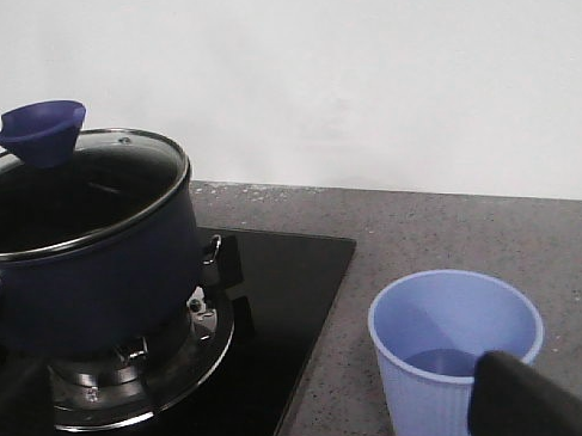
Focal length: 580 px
Taking rightward in the camera view as positive, is the sideways position of the light-blue cup minus that of the gripper negative or positive?
(a) positive (b) negative
Answer:
(a)
Hit the light-blue cup from its left side, as seen in the image: would it move toward the picture's middle?
(a) no (b) yes
Answer:
(a)
